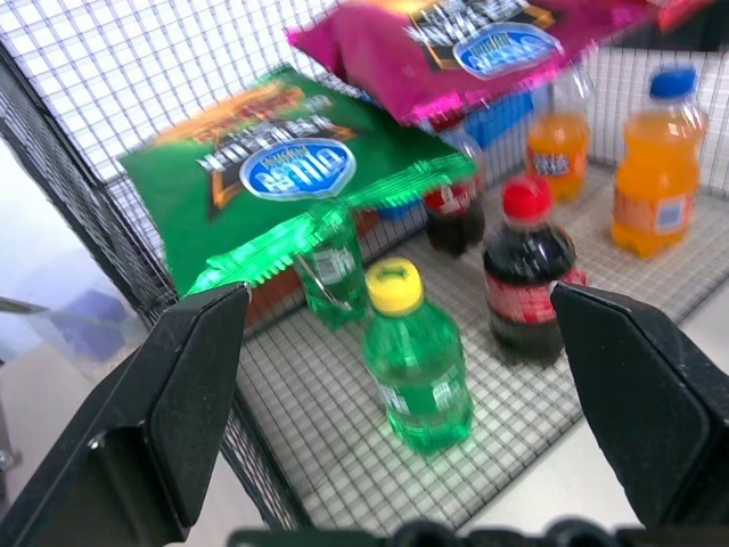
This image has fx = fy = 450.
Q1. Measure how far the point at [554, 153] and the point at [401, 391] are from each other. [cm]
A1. 30.6 centimetres

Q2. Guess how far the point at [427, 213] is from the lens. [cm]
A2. 43.8 centimetres

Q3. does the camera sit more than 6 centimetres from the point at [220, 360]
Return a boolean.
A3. True

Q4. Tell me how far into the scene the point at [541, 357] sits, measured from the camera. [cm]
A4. 33.2 centimetres

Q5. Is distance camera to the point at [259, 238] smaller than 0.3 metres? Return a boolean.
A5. True

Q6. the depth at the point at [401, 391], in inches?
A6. 10.5 inches

